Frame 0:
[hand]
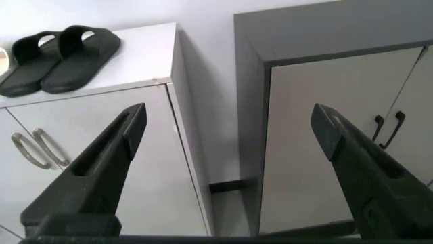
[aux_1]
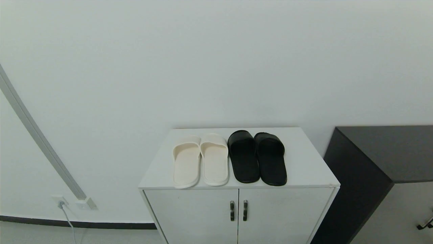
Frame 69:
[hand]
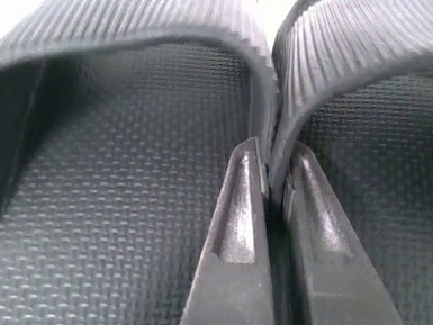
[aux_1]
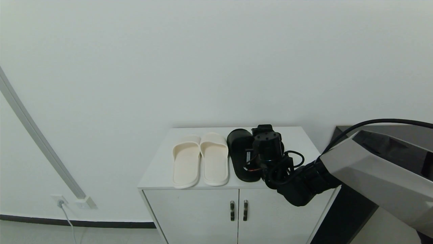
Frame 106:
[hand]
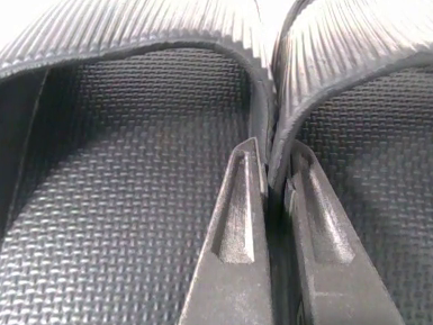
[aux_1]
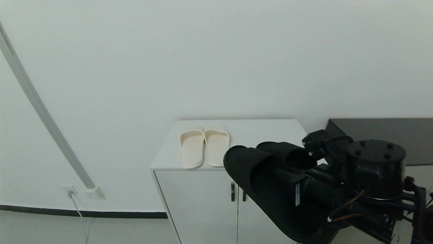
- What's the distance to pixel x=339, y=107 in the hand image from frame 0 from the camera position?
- Approximately 43.8 cm.
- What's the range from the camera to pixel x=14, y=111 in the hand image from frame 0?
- Approximately 34.5 cm.
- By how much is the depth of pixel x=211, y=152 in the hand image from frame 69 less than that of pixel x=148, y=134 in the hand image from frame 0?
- 28.1 cm.
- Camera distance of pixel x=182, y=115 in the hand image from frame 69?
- Approximately 13.3 cm.
